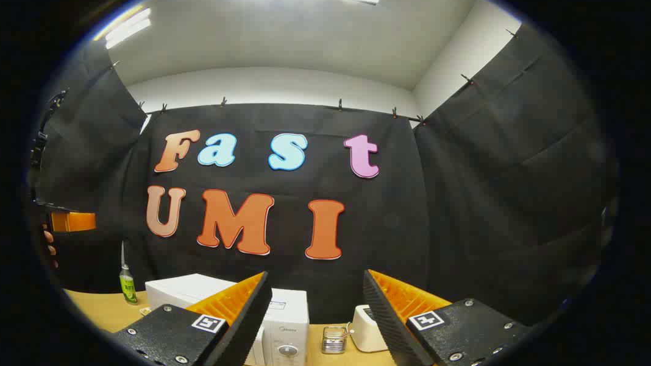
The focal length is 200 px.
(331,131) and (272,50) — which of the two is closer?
(331,131)

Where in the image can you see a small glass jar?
(334,340)

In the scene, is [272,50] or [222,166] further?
[272,50]

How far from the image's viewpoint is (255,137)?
0.970m

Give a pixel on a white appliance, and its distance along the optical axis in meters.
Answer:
(366, 329), 0.379 meters

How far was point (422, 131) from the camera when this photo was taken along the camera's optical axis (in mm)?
1178

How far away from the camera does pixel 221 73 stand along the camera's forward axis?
186.4 centimetres

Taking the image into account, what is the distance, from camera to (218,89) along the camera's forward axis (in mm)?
1757

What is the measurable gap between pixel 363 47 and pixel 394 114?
1.404 metres

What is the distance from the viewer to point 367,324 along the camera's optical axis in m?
0.396

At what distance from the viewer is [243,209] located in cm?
79.5

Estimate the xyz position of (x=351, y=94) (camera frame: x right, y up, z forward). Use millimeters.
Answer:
(316, 1177, 2062)

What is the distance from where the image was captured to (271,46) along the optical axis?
5.630 feet

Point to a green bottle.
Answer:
[127, 284]

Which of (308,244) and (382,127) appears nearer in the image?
(308,244)

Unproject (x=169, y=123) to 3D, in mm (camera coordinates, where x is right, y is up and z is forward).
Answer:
(-1042, 469, 934)

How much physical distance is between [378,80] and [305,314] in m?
2.857

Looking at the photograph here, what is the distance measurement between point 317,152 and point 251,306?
91.4cm

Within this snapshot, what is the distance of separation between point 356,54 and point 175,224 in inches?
101.63

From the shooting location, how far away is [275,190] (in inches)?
33.61
